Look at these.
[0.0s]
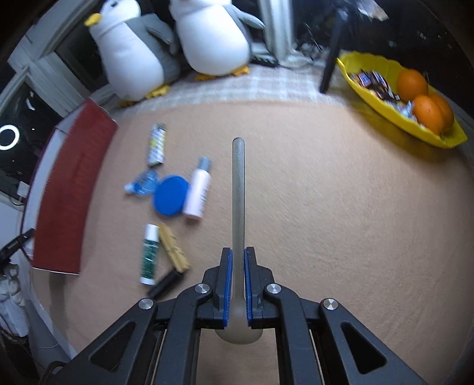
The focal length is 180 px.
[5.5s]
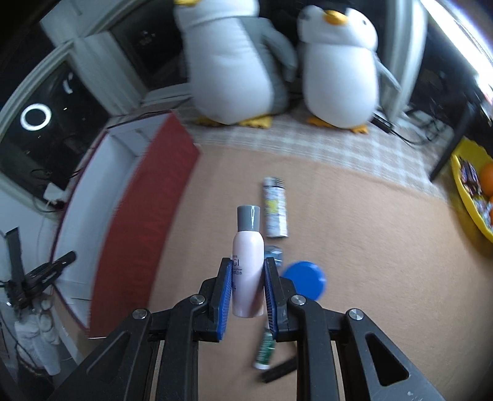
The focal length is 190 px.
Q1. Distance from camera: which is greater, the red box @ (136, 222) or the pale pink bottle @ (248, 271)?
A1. The red box is more distant.

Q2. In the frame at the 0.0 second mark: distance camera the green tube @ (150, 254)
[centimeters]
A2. Its depth is about 18.8 centimetres.

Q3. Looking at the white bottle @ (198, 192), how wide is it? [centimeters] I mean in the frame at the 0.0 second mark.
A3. roughly 2.2 centimetres

